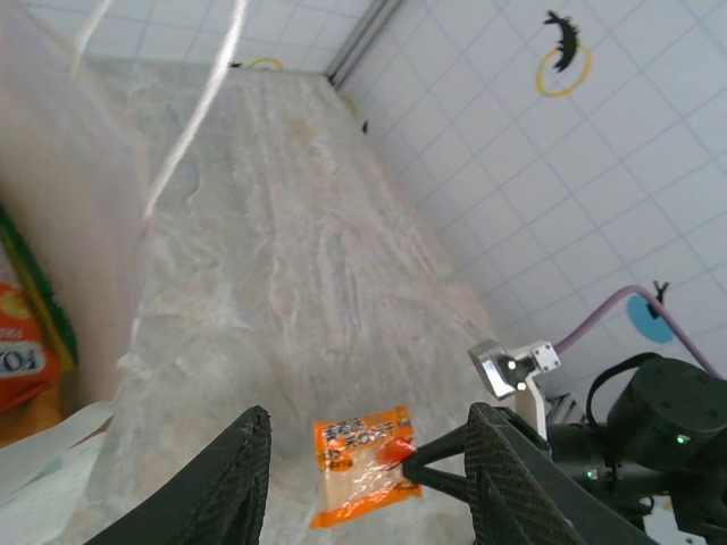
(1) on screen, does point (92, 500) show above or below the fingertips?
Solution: Point (92, 500) appears below the fingertips in the picture.
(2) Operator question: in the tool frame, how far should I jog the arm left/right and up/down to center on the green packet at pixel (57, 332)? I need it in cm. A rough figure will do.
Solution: To line the gripper up with the green packet at pixel (57, 332) in its own frame, it should move 17 cm to the left and 7 cm down.
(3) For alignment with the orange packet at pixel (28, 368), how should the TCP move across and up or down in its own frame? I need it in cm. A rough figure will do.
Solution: You'd move 15 cm to the left and 6 cm down.
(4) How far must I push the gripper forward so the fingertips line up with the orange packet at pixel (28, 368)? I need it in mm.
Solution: Close to 86 mm.
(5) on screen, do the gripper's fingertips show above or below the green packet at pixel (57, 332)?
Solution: The gripper's fingertips appear below the green packet at pixel (57, 332) in the photo.
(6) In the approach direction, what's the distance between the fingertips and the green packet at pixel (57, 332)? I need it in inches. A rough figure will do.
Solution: 5 in more.
